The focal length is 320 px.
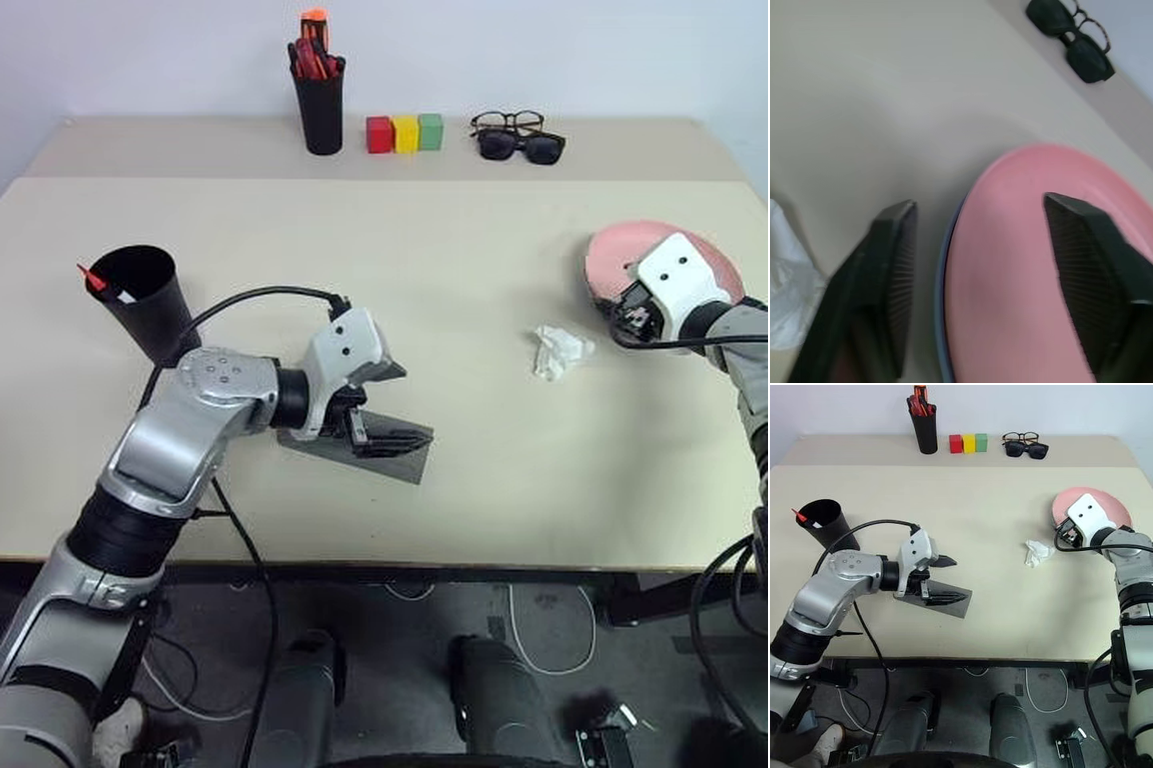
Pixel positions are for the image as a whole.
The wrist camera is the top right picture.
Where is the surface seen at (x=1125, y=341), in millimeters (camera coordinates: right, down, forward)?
(33, 30, 64)

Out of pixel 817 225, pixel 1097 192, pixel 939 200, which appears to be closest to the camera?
pixel 817 225

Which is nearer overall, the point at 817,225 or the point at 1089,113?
the point at 817,225

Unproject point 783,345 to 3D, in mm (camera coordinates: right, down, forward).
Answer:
(-62, 54, 107)

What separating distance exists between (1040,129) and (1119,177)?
0.083 m

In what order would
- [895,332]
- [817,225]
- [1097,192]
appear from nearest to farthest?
[895,332] → [817,225] → [1097,192]

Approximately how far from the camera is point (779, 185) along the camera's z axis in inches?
5.40

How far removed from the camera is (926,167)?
0.190 meters

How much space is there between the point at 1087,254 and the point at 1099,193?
188mm

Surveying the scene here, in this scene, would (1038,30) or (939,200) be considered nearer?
(939,200)

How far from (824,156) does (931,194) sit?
0.200ft

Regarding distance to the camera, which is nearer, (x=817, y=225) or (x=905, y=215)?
(x=905, y=215)

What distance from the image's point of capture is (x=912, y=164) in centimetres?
18.6

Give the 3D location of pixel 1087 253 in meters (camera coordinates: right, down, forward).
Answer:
(0.029, 0.014, 0.072)

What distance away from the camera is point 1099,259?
6.7 centimetres

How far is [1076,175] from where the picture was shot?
23.5 centimetres

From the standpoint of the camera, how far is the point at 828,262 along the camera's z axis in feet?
0.435

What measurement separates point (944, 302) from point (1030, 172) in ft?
0.399

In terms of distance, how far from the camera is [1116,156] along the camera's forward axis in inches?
14.00

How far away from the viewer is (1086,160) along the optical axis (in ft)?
0.770

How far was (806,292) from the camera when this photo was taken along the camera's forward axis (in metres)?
0.108

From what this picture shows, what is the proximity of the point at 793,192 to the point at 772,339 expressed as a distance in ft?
0.208

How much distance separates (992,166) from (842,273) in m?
0.129
